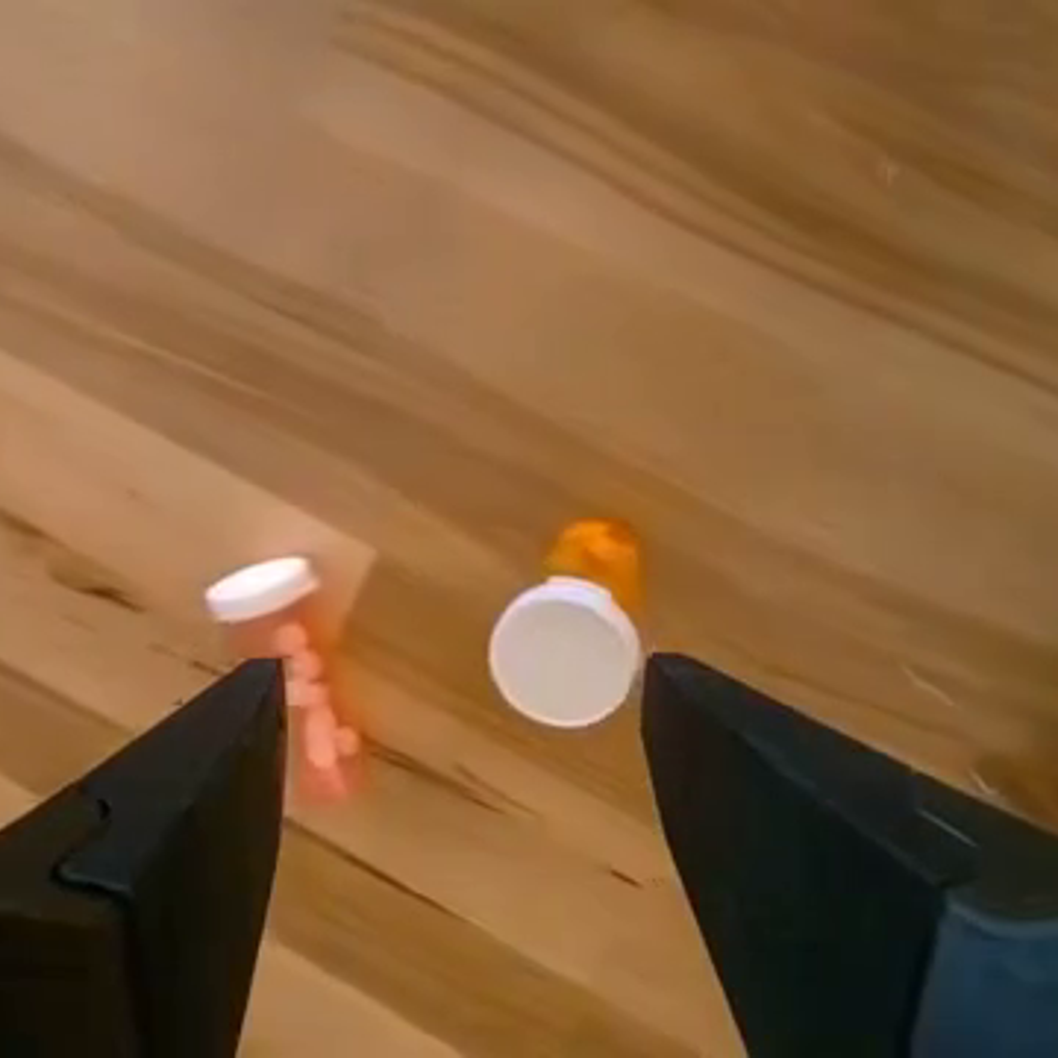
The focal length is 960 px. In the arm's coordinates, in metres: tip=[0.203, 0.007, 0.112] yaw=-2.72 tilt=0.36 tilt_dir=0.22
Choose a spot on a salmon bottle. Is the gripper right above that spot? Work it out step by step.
Salmon bottle: at (263, 598)
Going straight down, the gripper lands at: (620, 464)
Offset right in the image ≈ -0.083 m
Offset up in the image ≈ -0.035 m
Image right, in the arm's axes = (cos(yaw), sin(yaw)) = (cos(-2.72), sin(-2.72)) = (-0.912, -0.409)
Image up, in the arm's axes = (-sin(yaw), cos(yaw)) = (0.409, -0.912)
Move = offset right × image right + offset up × image up = -0.083 × (-0.912, -0.409) + (-0.035) × (0.409, -0.912) = (0.061, 0.066) m
New position = tip + move = (0.203, 0.007) + (0.061, 0.066) = (0.264, 0.073) m
Length of the move = √(0.061² + 0.066²) = 0.090 m
Lined up (within 0.02 m)? 0.090 ≥ 0.02, so no
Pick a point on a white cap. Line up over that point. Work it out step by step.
White cap: at (562, 645)
Going straight down, the gripper lands at: (620, 464)
Offset right in the image ≈ -0.001 m
Offset up in the image ≈ -0.020 m
Image right, in the arm's axes = (cos(yaw), sin(yaw)) = (cos(-2.72), sin(-2.72)) = (-0.912, -0.409)
Image up, in the arm's axes = (-sin(yaw), cos(yaw)) = (0.409, -0.912)
Move = offset right × image right + offset up × image up = -0.001 × (-0.912, -0.409) + (-0.020) × (0.409, -0.912) = (-0.007, 0.019) m
New position = tip + move = (0.203, 0.007) + (-0.007, 0.019) = (0.196, 0.026) m
Length of the move = √((-0.007)² + 0.019²) = 0.02025 m
Lined up before moving (within 0.02 m)? 0.02025 ≥ 0.02, so no
